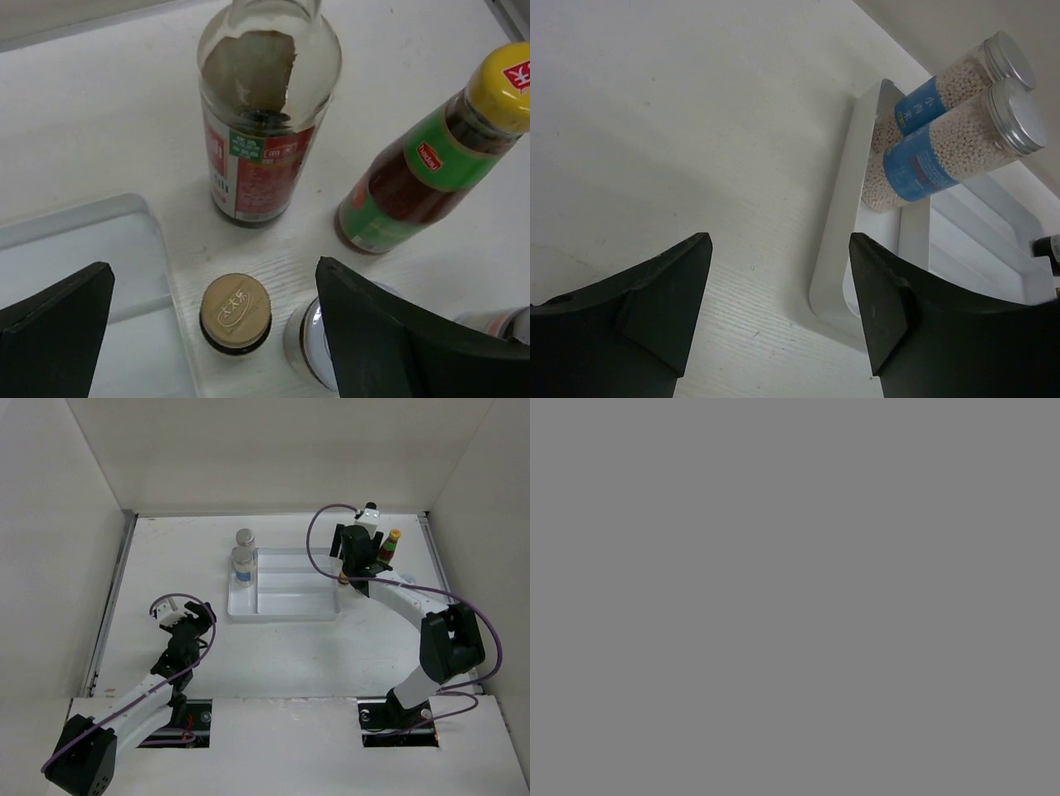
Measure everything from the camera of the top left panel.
Operator: In the direction the fingers point, how far is the tray located at (49, 249) ahead of the jaws? Measure in cm. Tell me briefly.
Robot: Roughly 10.5 centimetres ahead of the tips.
Operator: How distant is the tiny gold-capped bottle located at (236, 314) from the gripper fingertips? Measure in cm. Tell me briefly.
Robot: It measures 2.6 centimetres.
Operator: Do we move right or left to line up with the tray located at (49, 249)? Tell me briefly.
Robot: Left!
